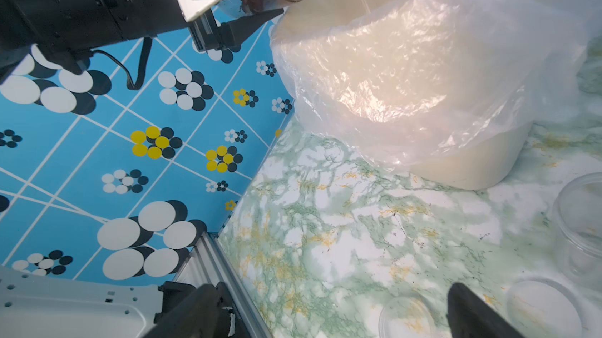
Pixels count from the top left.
Q: Does the hand show up to the left of the small jar at pixel <241, 7> in the frame?
A: No
Q: To get the small jar at pixel <241, 7> over to the plastic bag at pixel <432, 51>, would it have to go right or left in the image?
A: Right
Q: From where the camera sits, is the small jar at pixel <241, 7> closer or farther than the plastic bag at pixel <432, 51>?
A: Farther
